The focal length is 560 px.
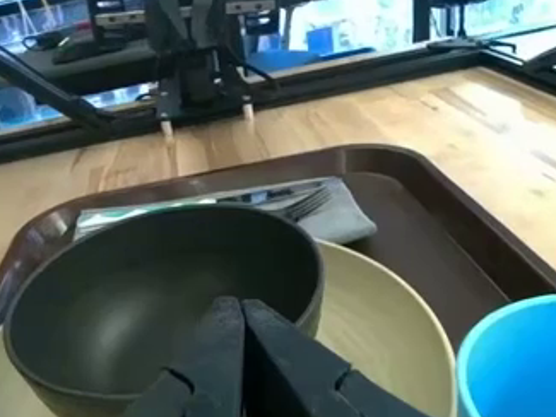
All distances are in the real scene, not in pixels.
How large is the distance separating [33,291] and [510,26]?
13.878 ft

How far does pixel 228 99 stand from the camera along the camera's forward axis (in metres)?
0.752

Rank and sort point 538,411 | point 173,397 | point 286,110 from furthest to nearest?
point 286,110 > point 538,411 > point 173,397

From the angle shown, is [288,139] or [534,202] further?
[288,139]

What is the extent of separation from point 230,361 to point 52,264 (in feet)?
0.805

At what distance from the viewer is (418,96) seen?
0.715m

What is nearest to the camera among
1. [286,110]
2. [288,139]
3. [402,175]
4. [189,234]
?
[189,234]

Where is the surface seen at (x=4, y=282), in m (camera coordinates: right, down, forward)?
(-0.207, 0.056, 0.394)

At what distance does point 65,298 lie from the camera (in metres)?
0.294

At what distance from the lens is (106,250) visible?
31.5cm

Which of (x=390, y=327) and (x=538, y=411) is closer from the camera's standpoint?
(x=538, y=411)

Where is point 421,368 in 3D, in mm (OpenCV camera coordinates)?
(71, 81, 293)

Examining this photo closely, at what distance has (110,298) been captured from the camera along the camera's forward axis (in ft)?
1.035

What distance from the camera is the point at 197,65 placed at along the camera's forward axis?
2.359ft

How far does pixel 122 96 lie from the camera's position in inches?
38.80

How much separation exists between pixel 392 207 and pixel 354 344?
167mm

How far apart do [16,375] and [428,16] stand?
271.0cm

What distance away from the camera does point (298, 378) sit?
7.3 centimetres

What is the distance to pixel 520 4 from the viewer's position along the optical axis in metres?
3.902

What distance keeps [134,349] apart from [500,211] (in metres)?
0.290

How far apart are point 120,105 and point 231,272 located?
56.4 centimetres

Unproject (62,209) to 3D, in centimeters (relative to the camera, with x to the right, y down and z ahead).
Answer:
(-20.6, 0.1, 50.6)

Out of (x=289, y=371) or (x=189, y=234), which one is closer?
(x=289, y=371)
